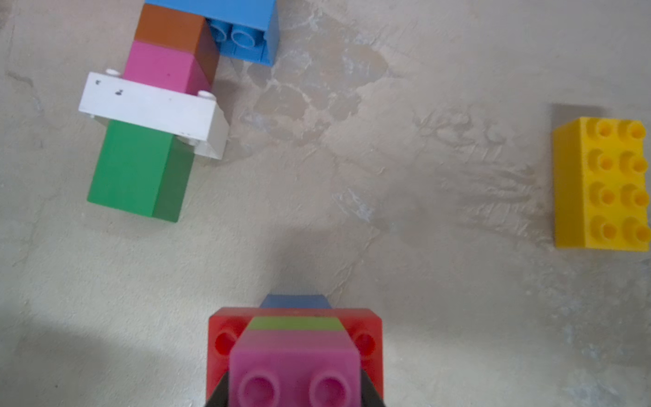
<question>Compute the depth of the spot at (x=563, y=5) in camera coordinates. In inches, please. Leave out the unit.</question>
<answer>8.4</answer>
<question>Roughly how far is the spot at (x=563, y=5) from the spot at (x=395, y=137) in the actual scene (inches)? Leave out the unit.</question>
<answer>5.2</answer>
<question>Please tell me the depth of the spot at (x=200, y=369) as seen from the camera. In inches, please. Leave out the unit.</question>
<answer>6.3</answer>
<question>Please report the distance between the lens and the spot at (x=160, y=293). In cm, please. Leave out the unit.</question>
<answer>16.4</answer>
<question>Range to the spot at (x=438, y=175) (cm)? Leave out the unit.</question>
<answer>18.9</answer>
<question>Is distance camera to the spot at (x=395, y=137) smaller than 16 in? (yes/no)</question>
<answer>yes</answer>
